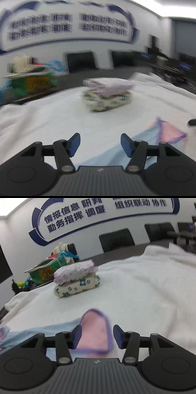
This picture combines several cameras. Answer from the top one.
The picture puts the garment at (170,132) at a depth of 298 mm.
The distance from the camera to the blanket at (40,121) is 356 mm.
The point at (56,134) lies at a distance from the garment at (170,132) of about 359 mm.
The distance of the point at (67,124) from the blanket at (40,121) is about 108 mm.
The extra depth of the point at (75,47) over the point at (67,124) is 2040 mm.
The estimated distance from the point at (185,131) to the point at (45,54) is 2552 mm.
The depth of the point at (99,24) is 2402 mm.
